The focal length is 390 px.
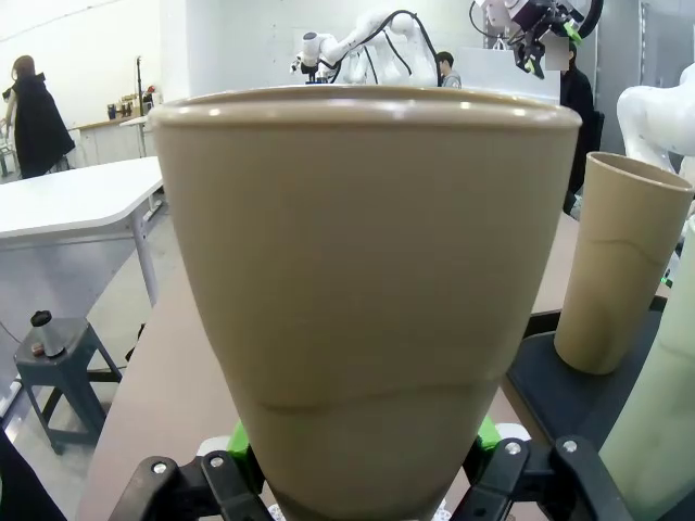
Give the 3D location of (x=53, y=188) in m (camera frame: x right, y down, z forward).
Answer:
(-0.800, -0.206, 0.865)

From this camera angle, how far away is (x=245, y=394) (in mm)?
77

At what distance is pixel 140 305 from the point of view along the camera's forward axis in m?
2.018

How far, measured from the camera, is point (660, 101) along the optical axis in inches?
18.15

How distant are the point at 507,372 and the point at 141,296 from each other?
2241 mm

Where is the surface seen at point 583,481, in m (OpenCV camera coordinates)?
(0.057, 0.052, 0.071)

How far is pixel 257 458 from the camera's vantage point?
0.095 metres

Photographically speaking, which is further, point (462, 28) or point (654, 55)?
point (462, 28)

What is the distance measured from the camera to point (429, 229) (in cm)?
5.4

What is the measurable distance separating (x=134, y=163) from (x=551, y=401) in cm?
118.7

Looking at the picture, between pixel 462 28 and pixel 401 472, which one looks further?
pixel 462 28

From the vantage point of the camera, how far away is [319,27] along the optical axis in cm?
423.1

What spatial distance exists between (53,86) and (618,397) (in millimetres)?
5358

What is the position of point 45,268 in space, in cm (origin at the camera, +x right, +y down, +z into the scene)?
(-225.8, 4.2, 237.3)

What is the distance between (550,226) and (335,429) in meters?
0.056

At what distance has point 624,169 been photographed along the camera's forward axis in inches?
9.61

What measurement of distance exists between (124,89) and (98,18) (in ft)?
3.377

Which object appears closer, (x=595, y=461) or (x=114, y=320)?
(x=595, y=461)

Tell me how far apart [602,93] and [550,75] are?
6.083 feet

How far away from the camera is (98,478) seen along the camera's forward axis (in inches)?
7.18

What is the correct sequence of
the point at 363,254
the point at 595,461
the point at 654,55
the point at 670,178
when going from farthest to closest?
1. the point at 654,55
2. the point at 670,178
3. the point at 595,461
4. the point at 363,254

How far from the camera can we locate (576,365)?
26.4cm

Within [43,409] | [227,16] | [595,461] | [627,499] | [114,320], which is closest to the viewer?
[595,461]
